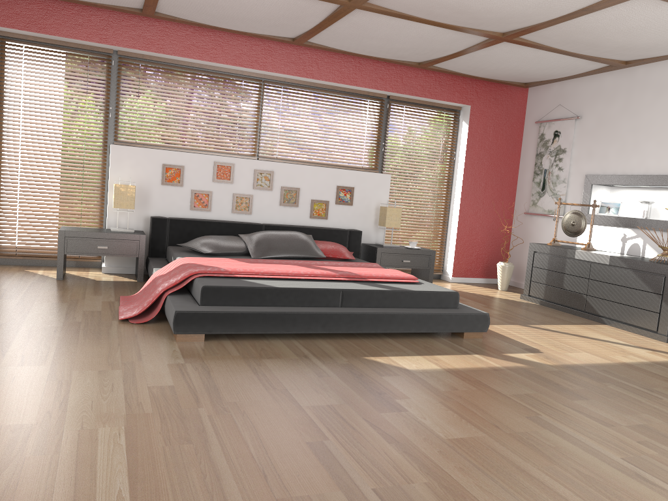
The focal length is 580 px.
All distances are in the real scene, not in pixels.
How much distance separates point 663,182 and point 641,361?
2151 millimetres

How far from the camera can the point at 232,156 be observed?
600cm

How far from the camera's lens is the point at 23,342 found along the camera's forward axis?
10.1 ft

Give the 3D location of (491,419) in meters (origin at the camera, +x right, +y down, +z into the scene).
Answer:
(0.70, 0.75, 2.57)

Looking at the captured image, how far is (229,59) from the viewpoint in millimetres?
5712

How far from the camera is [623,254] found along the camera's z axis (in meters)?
5.42

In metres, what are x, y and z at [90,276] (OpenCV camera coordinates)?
(-2.19, 0.23, 5.21)

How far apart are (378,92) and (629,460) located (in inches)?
196

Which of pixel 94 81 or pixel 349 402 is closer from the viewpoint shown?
pixel 349 402

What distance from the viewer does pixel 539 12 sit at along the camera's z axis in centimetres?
411

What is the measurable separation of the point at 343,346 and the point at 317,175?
2886 millimetres

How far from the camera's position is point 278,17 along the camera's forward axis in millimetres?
4780

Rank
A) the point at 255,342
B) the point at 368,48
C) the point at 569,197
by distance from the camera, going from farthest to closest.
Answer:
the point at 569,197 → the point at 368,48 → the point at 255,342

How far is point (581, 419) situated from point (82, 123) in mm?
4928

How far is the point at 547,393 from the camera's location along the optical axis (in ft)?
9.89

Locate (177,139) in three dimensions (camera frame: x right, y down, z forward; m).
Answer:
(-1.57, -1.12, 5.80)

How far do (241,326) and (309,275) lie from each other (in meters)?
0.80

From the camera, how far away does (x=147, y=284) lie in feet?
14.3

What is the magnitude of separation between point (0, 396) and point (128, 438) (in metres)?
0.67

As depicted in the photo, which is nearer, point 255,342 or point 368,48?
point 255,342

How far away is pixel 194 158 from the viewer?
5.61 m

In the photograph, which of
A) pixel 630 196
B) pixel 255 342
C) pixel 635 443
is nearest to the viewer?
pixel 635 443

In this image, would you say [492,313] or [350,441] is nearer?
[350,441]
